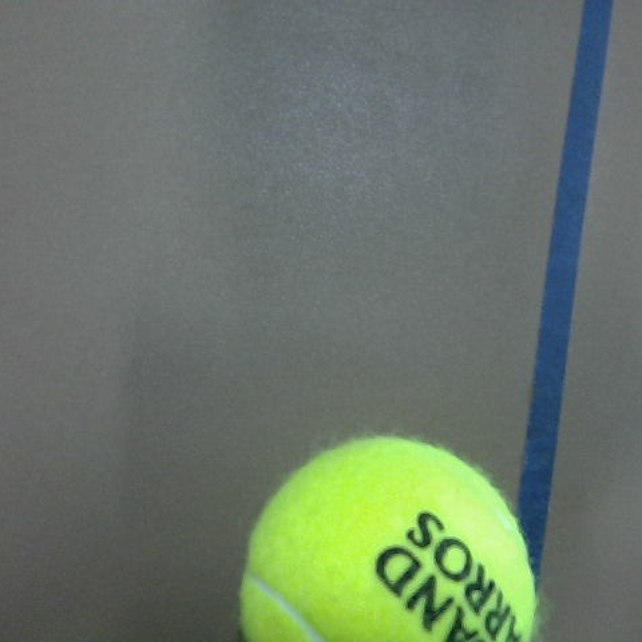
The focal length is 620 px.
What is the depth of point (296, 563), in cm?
12.3
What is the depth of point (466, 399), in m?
0.190
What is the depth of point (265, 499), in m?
0.179
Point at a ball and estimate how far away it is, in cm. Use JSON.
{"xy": [388, 541], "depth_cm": 12.7}
